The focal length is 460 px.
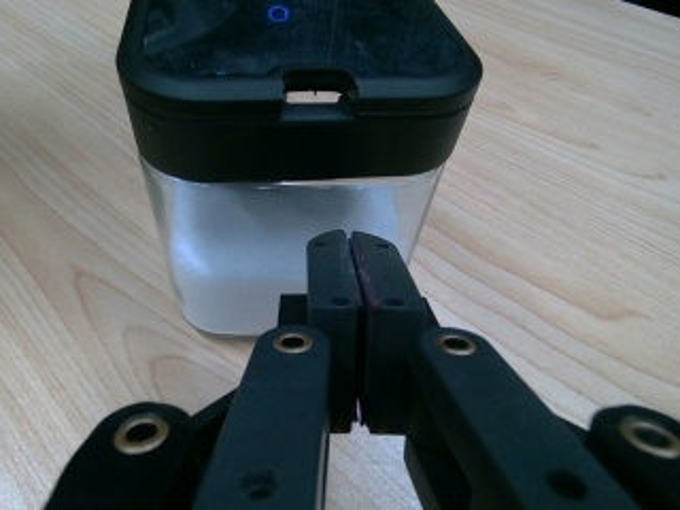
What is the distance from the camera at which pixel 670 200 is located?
219 millimetres

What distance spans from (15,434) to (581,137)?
0.271 m

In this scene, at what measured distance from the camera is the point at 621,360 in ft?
0.517

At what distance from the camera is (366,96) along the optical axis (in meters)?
0.084

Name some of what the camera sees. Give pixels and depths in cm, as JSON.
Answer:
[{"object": "small latch notch", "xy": [317, 94], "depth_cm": 8.8}]

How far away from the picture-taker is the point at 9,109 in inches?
8.29

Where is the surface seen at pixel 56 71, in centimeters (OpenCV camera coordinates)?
(-15.2, -9.9, 23.7)

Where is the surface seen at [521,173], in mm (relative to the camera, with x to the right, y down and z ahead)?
(84, -38, 220)

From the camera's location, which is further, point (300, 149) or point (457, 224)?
point (457, 224)

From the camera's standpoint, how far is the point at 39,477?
0.111 m

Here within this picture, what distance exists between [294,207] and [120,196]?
4.28 inches

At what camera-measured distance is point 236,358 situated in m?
0.140

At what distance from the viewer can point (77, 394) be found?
0.126 metres

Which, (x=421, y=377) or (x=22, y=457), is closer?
(x=421, y=377)

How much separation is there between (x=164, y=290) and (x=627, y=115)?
0.863 feet

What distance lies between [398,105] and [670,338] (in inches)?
5.57

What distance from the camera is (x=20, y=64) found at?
0.780 feet
